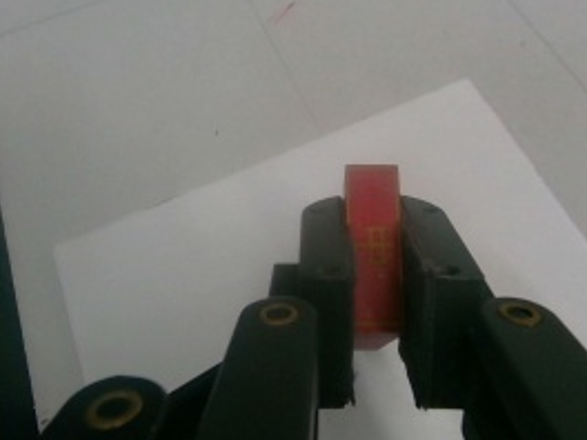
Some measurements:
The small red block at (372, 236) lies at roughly 9.3 cm from the camera.
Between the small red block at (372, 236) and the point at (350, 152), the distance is 7.1 cm.
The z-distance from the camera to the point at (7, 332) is 17.5 cm.
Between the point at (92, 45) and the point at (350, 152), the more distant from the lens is the point at (92, 45).
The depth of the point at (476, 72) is 16.7 cm.
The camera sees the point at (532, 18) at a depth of 17.5 cm.
